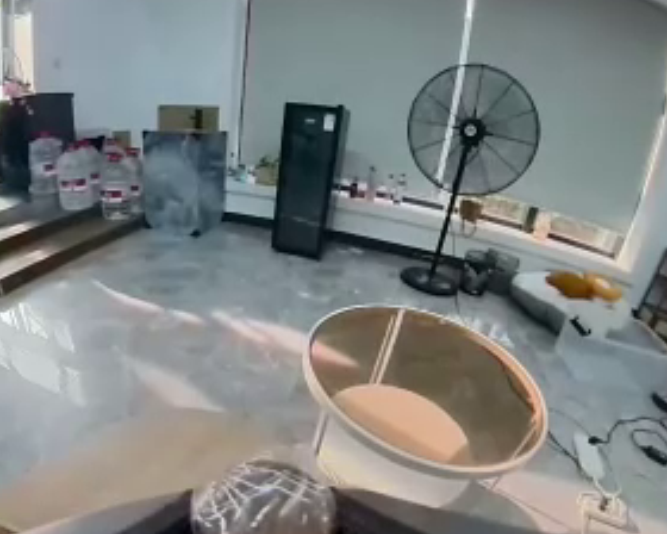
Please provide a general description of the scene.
The photo shows a bright indoor room with a glossy grey floor and large windows covered by pale blinds. A round table with a tinted top stands in the foreground, while various furnishings and appliances are placed near the windows. Large water bottles stand near the steps on the left, and cables lie on the floor at the right.
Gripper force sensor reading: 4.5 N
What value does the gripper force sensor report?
4.5 N.
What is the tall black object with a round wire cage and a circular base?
A standing fan.
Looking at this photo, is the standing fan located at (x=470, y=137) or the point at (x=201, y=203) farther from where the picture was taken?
The point at (x=201, y=203) is the farther one.
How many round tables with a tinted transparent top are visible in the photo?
There is one such table.
